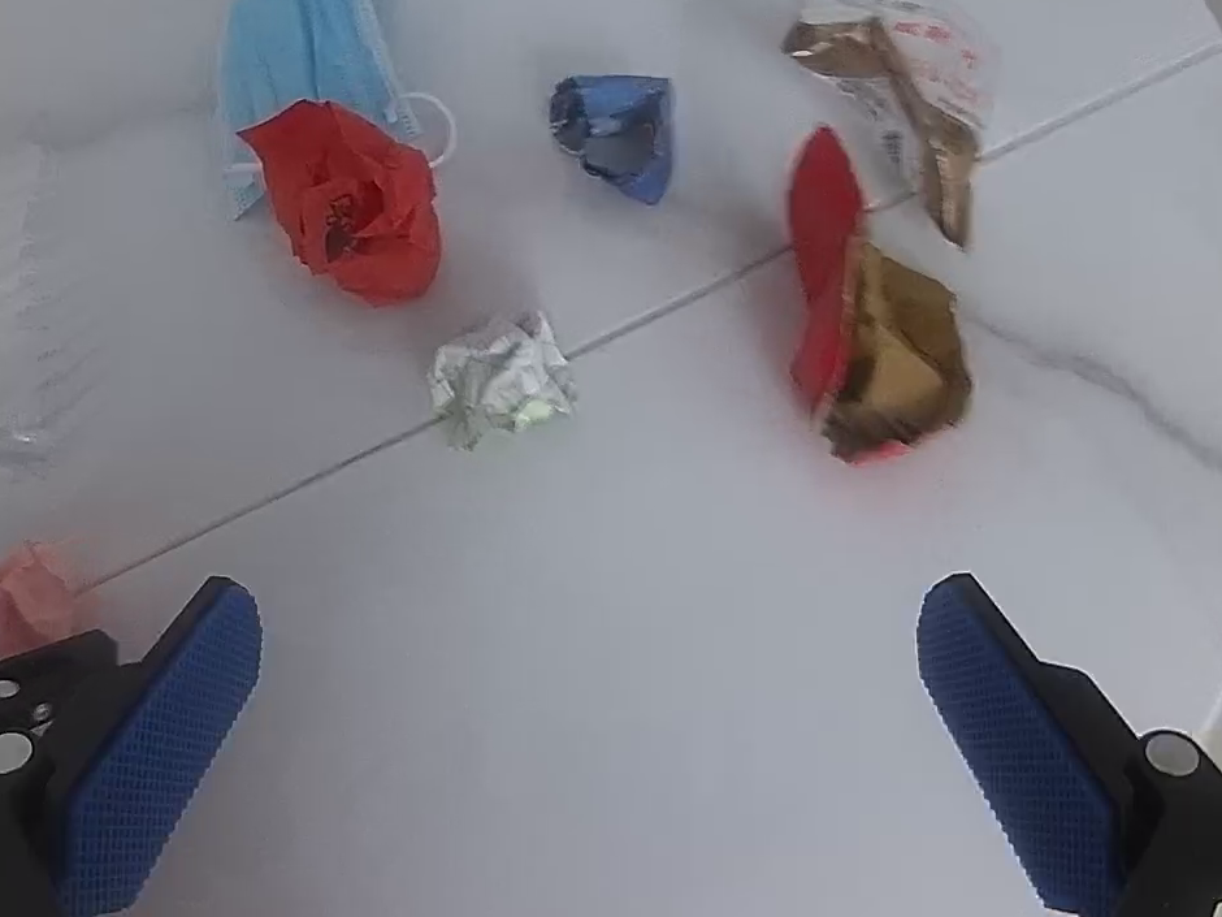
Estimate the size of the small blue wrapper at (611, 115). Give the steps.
Physical size ≈ 3.9 cm
Opposite edges: (611, 74), (611, 187)
Size in pixels = 187 − 74 = 113 px
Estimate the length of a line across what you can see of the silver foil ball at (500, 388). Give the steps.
Physical size ≈ 3.2 cm
Opposite edges: (479, 330), (517, 432)
Size in pixels = √((517 − 479)² + (432 − 330)²) = 109 px
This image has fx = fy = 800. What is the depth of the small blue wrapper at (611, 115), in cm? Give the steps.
Distance = focal length × physical size ÷ size in pixels = 800 × 3.9 ÷ 113 = 27.6 cm
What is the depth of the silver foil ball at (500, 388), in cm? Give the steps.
Distance = focal length × physical size ÷ size in pixels = 800 × 3.2 ÷ 109 = 23.5 cm
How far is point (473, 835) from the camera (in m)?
0.184
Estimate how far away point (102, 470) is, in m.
0.232
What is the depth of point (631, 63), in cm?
30.9
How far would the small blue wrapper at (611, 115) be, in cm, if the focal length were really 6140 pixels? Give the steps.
Distance = focal length × physical size ÷ size in pixels = 6140 × 3.9 ÷ 113 = 211.9 cm
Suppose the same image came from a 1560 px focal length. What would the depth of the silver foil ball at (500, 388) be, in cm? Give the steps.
Distance = focal length × physical size ÷ size in pixels = 1560 × 3.2 ÷ 109 = 45.8 cm
